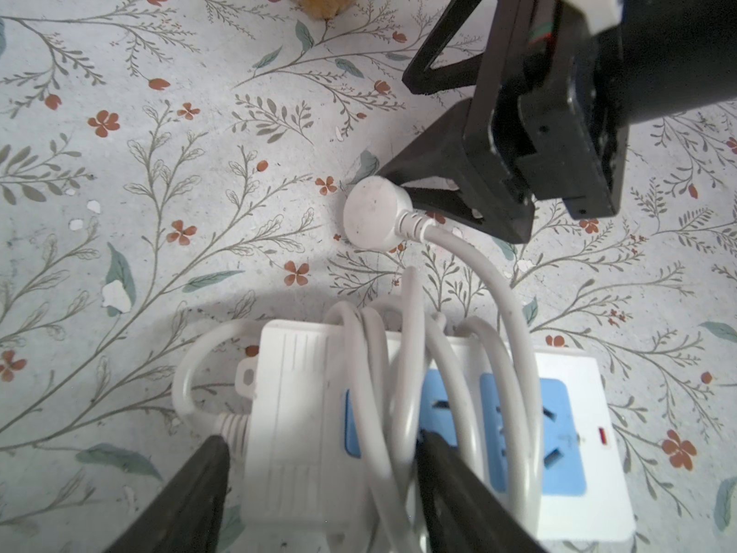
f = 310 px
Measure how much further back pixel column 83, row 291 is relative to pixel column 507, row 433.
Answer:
1.1 inches
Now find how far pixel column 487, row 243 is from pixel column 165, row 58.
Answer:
8.9 inches
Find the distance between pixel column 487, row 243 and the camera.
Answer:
7.7 inches
